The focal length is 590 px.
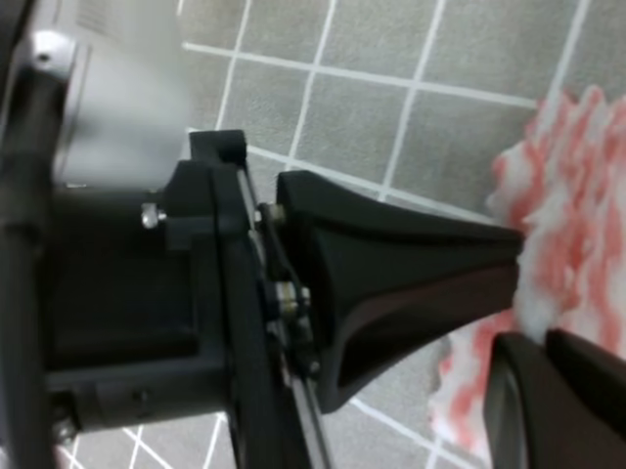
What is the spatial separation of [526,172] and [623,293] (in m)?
0.042

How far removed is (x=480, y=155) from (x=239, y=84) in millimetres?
112

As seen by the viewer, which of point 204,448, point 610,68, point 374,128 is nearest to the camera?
point 610,68

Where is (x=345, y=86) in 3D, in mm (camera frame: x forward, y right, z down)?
(214, 16, -59)

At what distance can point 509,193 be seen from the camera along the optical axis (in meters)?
0.174

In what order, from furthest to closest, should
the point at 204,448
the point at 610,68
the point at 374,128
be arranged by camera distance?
the point at 204,448
the point at 374,128
the point at 610,68

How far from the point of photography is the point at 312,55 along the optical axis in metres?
0.224

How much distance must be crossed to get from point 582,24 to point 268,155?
0.118 m

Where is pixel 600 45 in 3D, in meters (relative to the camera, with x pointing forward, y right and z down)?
(0.163, 0.081, -0.056)

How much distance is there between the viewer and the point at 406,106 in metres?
0.198

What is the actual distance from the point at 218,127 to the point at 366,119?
7.6 cm

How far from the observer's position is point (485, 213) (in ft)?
0.589

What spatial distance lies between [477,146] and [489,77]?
2.1cm

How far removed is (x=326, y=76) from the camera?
0.220m

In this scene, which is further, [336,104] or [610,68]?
[336,104]

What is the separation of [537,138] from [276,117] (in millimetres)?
103

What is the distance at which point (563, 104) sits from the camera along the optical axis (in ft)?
0.547

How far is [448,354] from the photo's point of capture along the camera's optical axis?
184mm

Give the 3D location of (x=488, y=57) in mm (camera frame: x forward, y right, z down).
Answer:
(182, 56, -59)

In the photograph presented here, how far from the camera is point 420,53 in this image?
19.6cm

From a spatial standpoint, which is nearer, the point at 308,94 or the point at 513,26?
the point at 513,26

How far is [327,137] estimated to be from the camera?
219 mm

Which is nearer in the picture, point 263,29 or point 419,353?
point 419,353
